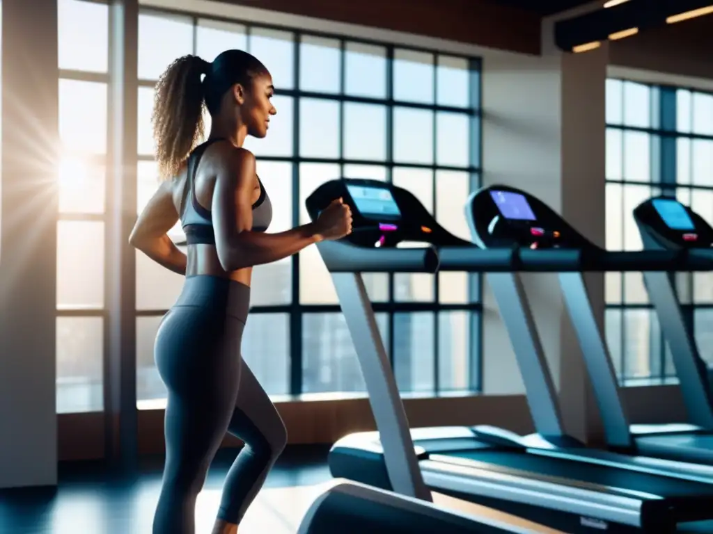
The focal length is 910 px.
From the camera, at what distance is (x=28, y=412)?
452 centimetres

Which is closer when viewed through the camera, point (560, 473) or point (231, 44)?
point (560, 473)

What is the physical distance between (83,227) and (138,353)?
33.4 inches

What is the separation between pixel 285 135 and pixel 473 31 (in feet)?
4.95

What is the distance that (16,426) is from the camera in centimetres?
449

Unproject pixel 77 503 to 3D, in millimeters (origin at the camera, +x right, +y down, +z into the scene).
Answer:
(-1248, 1061, 4094)

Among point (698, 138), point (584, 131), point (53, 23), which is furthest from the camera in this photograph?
point (698, 138)

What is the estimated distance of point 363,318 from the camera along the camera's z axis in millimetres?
3400

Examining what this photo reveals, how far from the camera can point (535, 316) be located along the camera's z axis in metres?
6.61

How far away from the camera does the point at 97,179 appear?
5.47 m

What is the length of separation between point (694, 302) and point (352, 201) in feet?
16.2

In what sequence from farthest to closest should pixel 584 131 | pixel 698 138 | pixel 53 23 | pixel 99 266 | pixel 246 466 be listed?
pixel 698 138, pixel 584 131, pixel 99 266, pixel 53 23, pixel 246 466

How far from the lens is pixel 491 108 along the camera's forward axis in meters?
6.86

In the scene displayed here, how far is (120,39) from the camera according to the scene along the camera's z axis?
4.99 metres

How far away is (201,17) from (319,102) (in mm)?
979

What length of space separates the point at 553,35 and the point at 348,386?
2893 mm

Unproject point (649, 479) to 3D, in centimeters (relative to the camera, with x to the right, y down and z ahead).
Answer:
(111, 81, 348)

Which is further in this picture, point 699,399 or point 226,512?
point 699,399

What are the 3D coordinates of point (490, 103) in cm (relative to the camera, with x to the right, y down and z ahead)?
(101, -123, 686)

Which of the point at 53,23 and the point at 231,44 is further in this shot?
the point at 231,44

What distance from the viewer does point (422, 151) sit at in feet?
21.8

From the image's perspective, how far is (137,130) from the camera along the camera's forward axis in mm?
5277

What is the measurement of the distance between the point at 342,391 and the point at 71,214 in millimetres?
2171
